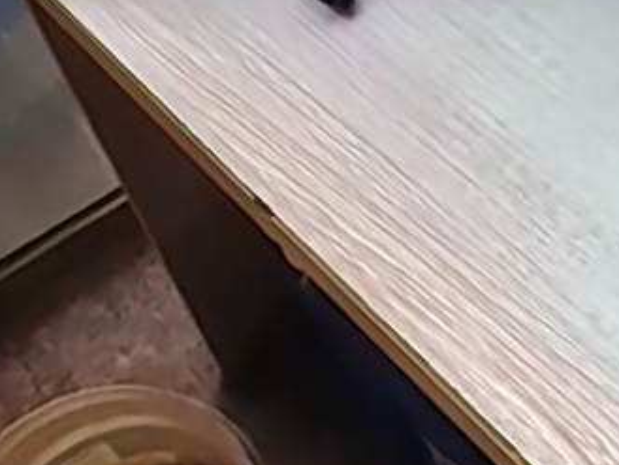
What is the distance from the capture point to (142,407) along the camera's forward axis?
1005 millimetres

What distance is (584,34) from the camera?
0.434m

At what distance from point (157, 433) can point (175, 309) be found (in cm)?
23.7

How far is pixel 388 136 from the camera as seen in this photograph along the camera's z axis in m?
0.424

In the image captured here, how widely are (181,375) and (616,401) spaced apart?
905 mm

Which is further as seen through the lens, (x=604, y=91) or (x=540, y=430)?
(x=604, y=91)

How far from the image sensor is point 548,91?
42.2 centimetres

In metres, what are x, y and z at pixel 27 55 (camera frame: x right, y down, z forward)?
(-0.313, -0.198, 1.306)

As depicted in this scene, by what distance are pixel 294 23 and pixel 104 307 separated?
2.821 ft

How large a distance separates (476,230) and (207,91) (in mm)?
122

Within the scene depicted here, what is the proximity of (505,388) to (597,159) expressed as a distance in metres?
0.095

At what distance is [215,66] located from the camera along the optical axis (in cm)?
45.3

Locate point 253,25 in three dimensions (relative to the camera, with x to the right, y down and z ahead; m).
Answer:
(-0.022, -0.083, 0.459)

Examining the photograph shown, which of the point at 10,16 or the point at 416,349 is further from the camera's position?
the point at 10,16

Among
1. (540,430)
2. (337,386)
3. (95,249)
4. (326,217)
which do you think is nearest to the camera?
(540,430)

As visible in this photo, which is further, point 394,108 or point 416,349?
point 394,108

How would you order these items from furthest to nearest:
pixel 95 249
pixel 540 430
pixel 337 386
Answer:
pixel 95 249
pixel 337 386
pixel 540 430

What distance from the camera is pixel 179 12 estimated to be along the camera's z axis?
469mm

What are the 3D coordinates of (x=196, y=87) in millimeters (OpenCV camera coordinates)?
(-44, -57, 449)

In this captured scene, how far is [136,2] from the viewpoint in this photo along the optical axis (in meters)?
0.477

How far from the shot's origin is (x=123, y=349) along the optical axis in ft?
4.078

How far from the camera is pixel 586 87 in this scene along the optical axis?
42.1 cm

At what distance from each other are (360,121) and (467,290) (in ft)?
0.271
